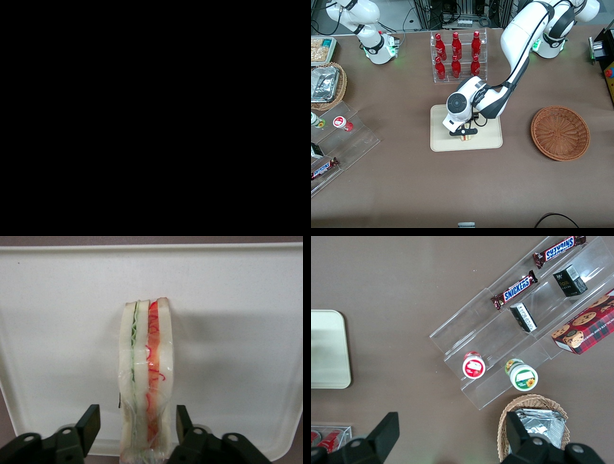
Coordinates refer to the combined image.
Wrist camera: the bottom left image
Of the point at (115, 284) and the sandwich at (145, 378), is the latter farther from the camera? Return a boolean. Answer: False
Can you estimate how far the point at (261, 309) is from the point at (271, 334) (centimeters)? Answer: 3.1
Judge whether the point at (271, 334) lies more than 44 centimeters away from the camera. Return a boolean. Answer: False
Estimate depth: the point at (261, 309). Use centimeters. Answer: 19.5
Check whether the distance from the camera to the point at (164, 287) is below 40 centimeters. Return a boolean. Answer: True
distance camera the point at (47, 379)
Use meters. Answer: 0.240
